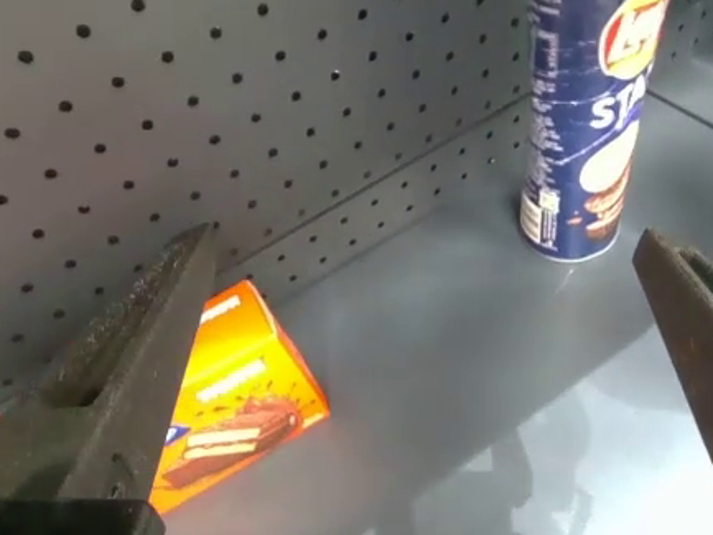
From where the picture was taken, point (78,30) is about 23cm away.
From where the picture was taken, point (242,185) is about 31cm away.
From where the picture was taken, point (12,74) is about 22cm away.
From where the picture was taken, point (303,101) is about 30cm away.
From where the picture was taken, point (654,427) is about 28cm away.
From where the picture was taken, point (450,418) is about 30cm away.
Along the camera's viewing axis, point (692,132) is 38cm out.
